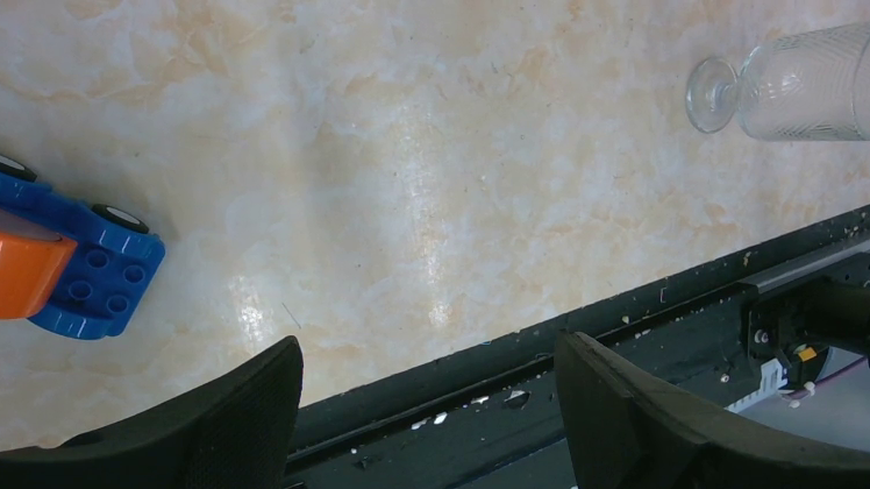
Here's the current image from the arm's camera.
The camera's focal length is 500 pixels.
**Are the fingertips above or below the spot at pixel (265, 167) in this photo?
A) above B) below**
B

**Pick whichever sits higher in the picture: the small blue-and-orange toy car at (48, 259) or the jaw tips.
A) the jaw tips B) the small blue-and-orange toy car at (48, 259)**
B

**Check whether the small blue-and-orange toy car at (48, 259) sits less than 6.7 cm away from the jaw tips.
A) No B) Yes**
A

